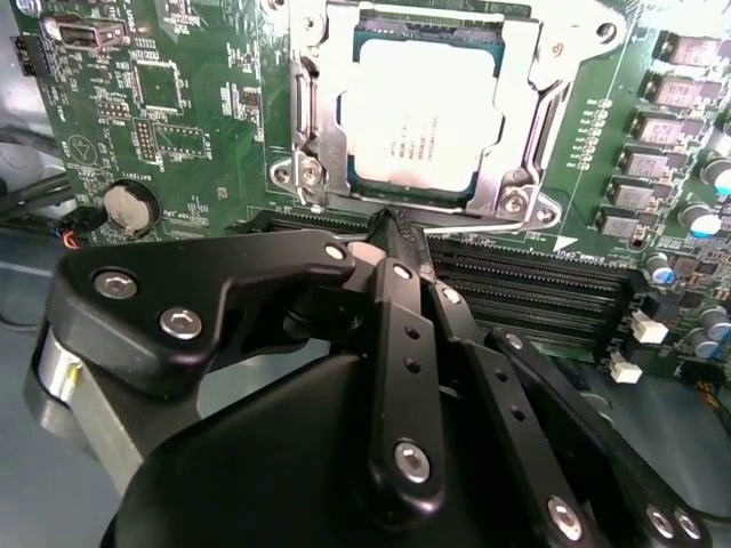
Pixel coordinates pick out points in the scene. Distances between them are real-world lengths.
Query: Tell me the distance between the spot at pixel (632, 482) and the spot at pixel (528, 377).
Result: 0.030 m.
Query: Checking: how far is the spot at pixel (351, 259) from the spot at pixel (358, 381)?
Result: 0.039 m.
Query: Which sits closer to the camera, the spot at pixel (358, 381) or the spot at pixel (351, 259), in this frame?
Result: The spot at pixel (358, 381).
